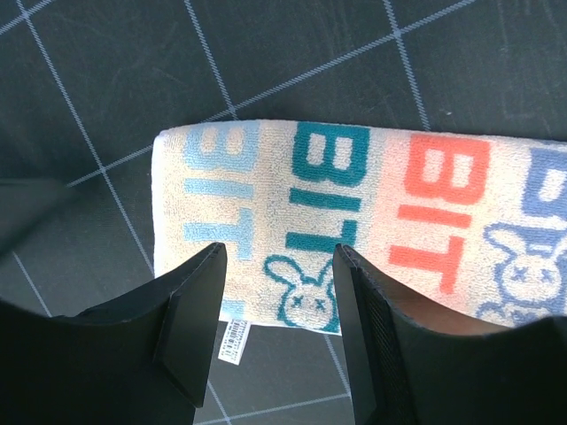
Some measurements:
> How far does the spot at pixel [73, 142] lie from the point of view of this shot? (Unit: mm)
241 millimeters.
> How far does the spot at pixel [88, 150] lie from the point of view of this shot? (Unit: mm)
240 millimeters.
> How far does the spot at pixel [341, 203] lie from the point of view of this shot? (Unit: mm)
196 millimeters.
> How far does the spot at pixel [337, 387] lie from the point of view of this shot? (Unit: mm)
254 millimeters.
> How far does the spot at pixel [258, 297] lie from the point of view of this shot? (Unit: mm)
218 millimeters.
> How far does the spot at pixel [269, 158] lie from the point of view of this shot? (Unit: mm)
195 millimeters.
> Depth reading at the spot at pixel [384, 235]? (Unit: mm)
201 millimeters.
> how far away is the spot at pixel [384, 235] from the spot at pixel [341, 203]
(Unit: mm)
32 millimeters.
